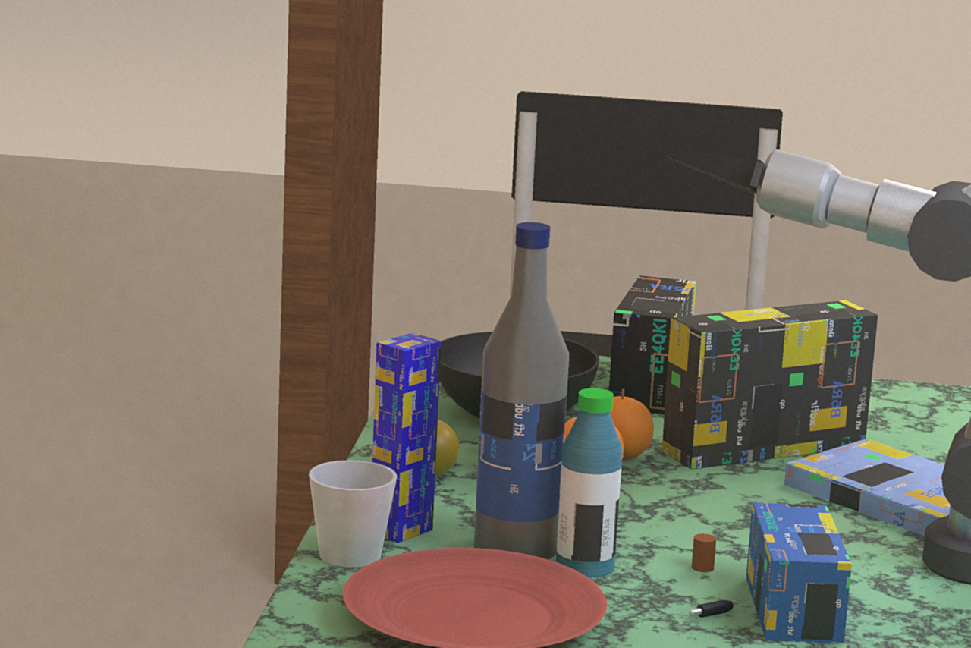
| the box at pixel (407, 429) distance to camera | 7 feet. |
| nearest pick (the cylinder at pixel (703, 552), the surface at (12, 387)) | The cylinder at pixel (703, 552). |
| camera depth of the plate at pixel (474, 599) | 7 feet. |
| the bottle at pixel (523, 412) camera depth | 7 feet. |
